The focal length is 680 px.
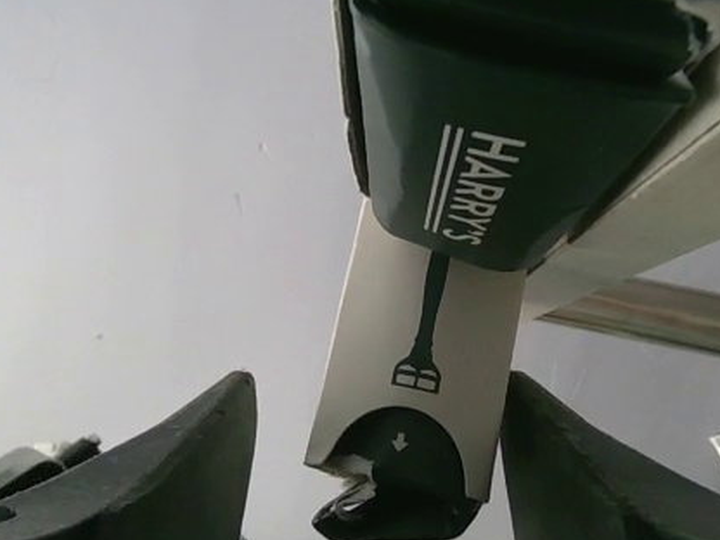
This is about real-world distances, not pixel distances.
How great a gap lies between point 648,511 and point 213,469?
0.068 m

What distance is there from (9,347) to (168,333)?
155 millimetres

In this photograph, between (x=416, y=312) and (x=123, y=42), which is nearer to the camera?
(x=416, y=312)

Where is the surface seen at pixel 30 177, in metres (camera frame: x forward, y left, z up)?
(0.578, 0.274, 0.077)

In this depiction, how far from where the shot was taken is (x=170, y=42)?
0.532 meters

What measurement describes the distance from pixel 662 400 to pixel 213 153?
1.414 ft

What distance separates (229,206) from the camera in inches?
22.22

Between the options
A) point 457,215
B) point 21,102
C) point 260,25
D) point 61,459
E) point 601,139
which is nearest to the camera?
point 601,139

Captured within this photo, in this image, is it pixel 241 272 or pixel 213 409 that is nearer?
pixel 213 409

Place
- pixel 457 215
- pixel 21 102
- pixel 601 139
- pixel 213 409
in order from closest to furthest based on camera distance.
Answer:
pixel 601 139
pixel 457 215
pixel 213 409
pixel 21 102

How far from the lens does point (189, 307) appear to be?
23.47 inches

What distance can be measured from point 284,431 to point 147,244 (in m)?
0.206

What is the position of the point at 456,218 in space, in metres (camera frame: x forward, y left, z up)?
(0.089, -0.013, 0.007)

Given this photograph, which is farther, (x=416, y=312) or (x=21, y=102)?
(x=21, y=102)

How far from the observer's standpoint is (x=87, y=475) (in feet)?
0.298

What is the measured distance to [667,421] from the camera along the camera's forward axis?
0.575 m

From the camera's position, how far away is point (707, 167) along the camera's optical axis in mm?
64

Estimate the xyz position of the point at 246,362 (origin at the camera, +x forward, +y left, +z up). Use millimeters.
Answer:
(605, 100, -82)

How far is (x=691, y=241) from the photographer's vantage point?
0.288ft

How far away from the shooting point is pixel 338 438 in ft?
0.390

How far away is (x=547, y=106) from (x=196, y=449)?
70 millimetres

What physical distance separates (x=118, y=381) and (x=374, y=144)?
603mm

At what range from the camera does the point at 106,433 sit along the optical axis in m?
0.648
